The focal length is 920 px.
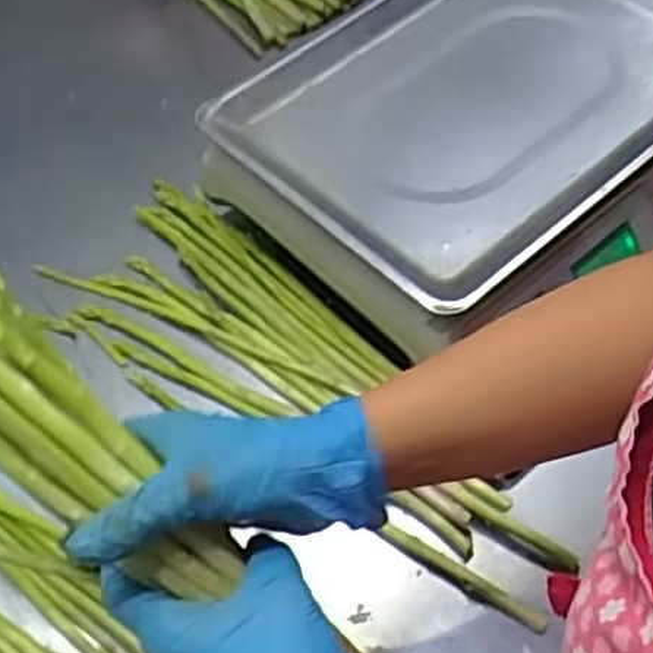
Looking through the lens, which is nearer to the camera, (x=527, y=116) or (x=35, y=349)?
(x=35, y=349)

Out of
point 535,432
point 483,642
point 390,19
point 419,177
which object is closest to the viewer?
point 535,432

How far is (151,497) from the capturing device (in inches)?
14.95

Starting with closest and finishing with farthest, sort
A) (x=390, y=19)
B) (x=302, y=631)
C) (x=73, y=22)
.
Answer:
(x=302, y=631), (x=390, y=19), (x=73, y=22)

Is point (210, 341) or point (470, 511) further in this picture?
point (210, 341)

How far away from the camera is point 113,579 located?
40.4 centimetres

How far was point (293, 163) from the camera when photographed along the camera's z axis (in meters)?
0.61

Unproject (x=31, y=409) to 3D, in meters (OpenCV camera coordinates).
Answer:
(-0.126, 0.035, 0.392)

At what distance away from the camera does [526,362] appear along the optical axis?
1.376 ft

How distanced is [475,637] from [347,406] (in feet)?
0.65

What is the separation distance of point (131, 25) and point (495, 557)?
57.6 centimetres

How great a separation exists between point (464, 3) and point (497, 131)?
0.429 ft

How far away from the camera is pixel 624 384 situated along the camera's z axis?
0.42 meters

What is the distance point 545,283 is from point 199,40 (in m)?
0.44

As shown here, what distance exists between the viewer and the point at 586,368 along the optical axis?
16.51 inches

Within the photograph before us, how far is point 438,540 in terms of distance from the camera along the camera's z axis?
1.851ft

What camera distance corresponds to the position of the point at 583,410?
0.42 m

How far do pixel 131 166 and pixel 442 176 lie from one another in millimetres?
372

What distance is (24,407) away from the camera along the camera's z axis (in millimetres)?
390

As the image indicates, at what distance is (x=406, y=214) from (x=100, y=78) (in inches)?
14.42

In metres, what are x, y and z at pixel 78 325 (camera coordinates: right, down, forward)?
(-0.180, 0.000, 0.671)

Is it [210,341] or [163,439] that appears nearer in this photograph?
[163,439]

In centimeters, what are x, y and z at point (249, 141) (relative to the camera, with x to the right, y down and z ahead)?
(-5.1, -12.3, 62.5)
